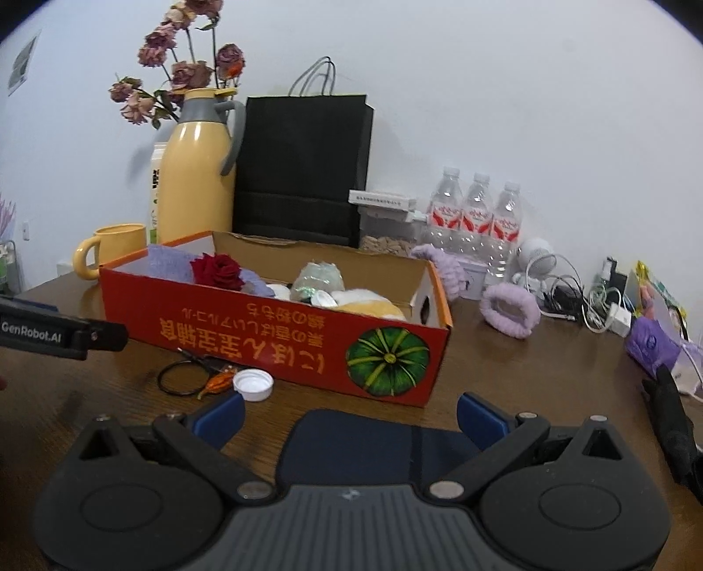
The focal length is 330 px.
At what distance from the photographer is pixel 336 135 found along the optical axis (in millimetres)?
514

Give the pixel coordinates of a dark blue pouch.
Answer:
(374, 444)

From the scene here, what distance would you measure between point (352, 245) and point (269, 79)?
1.507 feet

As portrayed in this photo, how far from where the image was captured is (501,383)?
11.72 inches

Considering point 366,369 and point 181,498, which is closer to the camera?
point 181,498

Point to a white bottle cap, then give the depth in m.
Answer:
(253,384), 0.234 m

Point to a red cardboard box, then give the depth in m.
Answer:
[273,338], 0.243 m

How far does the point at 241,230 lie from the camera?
0.616 m

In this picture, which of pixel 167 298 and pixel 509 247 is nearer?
pixel 167 298

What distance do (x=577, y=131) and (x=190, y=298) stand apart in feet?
2.539

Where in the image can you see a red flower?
[218, 270]

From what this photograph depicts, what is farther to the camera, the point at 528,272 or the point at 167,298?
the point at 528,272

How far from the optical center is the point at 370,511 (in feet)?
0.166

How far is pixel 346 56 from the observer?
1.778 ft

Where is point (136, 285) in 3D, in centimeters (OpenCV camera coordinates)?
(-19.3, -2.8, 24.6)

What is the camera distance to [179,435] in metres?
0.073

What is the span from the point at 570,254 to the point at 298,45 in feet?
2.548

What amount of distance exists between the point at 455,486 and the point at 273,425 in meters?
0.173

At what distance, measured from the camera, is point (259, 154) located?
56.5 centimetres

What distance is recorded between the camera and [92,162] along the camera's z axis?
0.748m

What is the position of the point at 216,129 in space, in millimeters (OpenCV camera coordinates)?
(-223, -307, 440)
